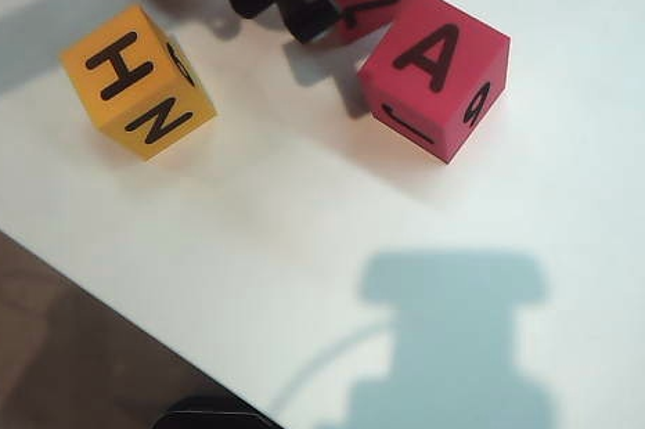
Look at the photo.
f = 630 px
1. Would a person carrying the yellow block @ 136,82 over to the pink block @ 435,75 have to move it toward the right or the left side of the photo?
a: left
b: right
b
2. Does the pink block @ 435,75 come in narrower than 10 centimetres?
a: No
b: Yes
b
